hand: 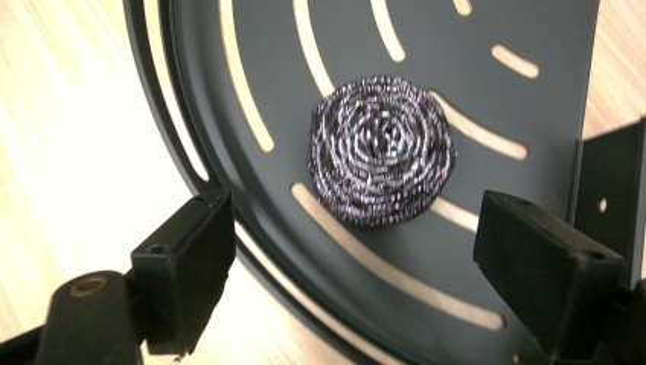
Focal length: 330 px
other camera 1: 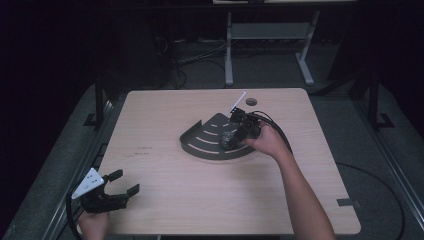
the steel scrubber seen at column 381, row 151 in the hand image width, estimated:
0.057 meters
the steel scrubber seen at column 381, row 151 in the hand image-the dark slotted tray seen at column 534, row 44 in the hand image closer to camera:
the steel scrubber
